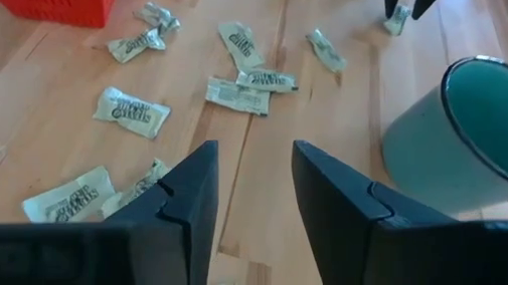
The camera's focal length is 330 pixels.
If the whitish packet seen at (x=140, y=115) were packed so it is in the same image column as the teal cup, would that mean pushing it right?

yes

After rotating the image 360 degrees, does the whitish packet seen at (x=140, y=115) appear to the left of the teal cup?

yes

